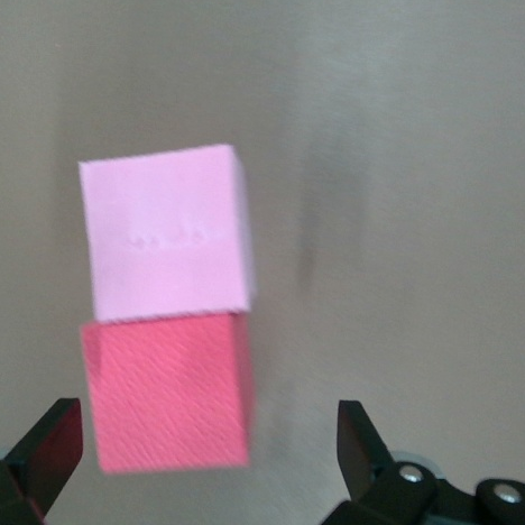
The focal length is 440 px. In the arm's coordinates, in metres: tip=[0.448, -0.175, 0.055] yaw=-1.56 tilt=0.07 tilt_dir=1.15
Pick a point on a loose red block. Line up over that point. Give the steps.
Loose red block: pixel (166, 393)
Going straight down, the gripper lands at: (210, 421)
Error right in the image ~ -0.017 m
Error up in the image ~ 0.011 m
Image right, in the arm's axes = (cos(yaw), sin(yaw)) = (cos(-1.56), sin(-1.56)) = (0.011, -1.000)
Image up, in the arm's axes = (-sin(yaw), cos(yaw)) = (1.000, 0.011)
Move = error right * image right + error up * image up = -0.017 * (0.011, -1.000) + 0.011 * (1.000, 0.011) = (0.011, 0.017) m
Target = tip + move = (0.448, -0.175) + (0.011, 0.017) = (0.459, -0.158) m
Distance to move = sqrt(0.011**2 + 0.017**2) = 0.02025 m
Lined up already (within 0.02 m)? 0.02025 >= 0.02, so no
